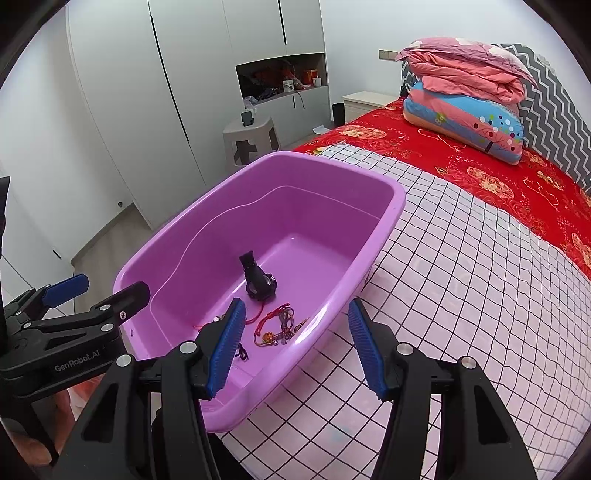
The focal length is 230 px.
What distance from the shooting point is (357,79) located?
163.0 centimetres

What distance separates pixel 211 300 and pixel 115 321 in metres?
0.309

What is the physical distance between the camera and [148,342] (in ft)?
0.618

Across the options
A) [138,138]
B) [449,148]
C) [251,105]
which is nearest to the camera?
[449,148]

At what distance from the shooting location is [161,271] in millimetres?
290

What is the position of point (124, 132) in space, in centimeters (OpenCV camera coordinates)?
(-103.4, -71.4, 92.2)

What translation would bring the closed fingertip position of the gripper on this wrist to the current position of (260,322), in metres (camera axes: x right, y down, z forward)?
(-0.062, 0.082, 0.239)

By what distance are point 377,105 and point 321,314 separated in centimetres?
172.8

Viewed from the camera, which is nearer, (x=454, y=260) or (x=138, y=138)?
(x=454, y=260)

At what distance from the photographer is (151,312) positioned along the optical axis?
0.880ft

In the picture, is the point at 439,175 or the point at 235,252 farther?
the point at 439,175

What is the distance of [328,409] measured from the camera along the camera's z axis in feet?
0.881

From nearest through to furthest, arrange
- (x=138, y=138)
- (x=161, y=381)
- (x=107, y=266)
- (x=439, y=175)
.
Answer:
(x=161, y=381), (x=439, y=175), (x=138, y=138), (x=107, y=266)

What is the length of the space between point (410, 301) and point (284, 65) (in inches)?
93.78

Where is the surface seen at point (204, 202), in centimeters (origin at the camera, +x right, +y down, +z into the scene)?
(-13.7, -7.3, 31.2)

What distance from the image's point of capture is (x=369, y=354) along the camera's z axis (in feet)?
0.295

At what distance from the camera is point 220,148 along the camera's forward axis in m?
1.487

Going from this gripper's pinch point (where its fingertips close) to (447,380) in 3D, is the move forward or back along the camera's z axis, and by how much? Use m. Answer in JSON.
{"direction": "back", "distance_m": 0.064}

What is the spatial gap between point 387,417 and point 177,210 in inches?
67.07

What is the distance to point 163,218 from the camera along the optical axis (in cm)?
144.7

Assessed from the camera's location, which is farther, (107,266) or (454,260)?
(107,266)

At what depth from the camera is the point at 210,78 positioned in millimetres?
1102

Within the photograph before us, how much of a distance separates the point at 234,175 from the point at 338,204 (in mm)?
177

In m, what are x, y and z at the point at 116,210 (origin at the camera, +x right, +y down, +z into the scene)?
(-1.633, -0.372, 1.543)

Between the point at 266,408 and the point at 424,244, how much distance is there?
1.422ft

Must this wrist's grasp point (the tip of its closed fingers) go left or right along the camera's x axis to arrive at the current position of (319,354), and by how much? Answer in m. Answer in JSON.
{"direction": "right", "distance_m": 0.033}

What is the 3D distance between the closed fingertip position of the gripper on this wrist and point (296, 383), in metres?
0.231
